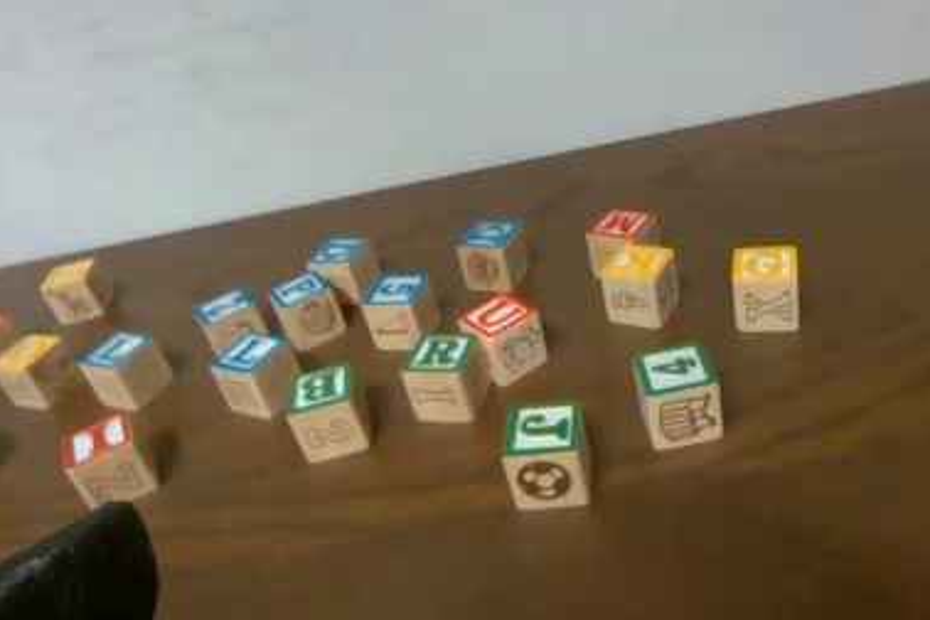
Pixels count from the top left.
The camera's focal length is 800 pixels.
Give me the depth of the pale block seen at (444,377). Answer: 36.2 centimeters
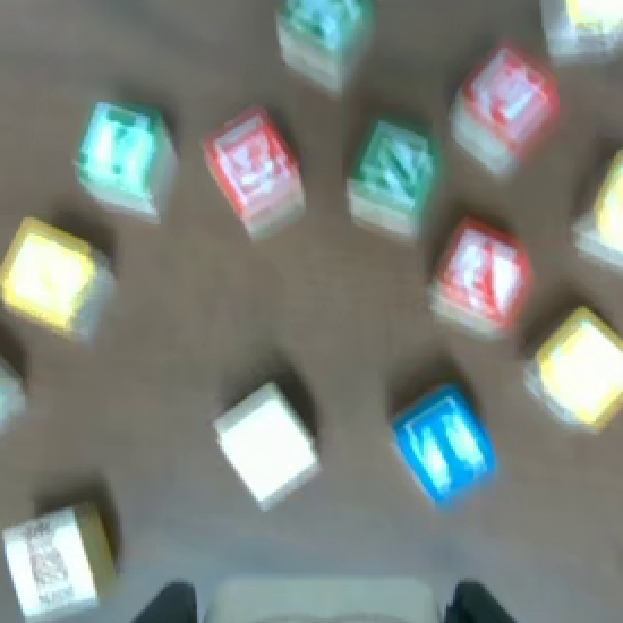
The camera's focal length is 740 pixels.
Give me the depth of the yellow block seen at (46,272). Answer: 29.5 centimeters
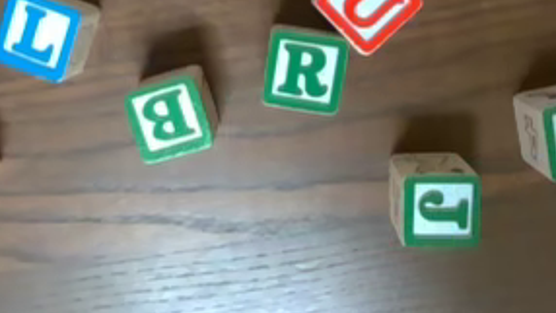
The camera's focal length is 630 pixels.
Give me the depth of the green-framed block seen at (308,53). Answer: 24.2 centimeters
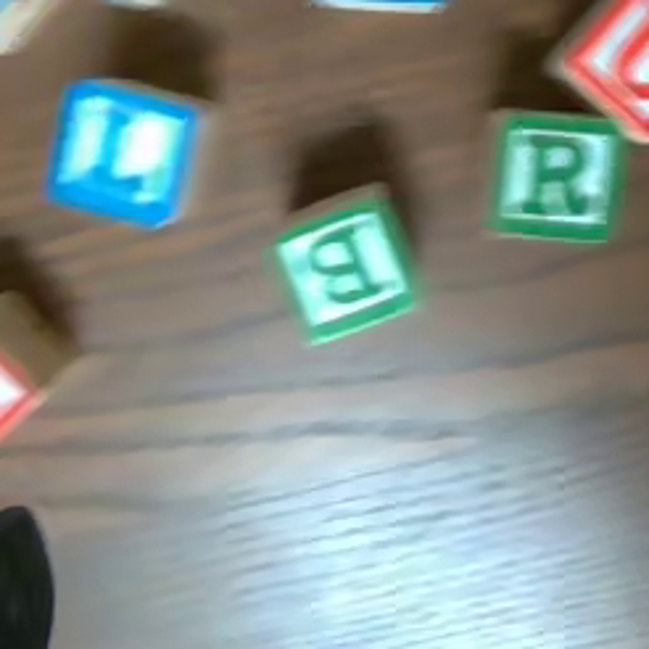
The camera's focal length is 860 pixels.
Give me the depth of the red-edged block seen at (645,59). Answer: 20.2 centimeters
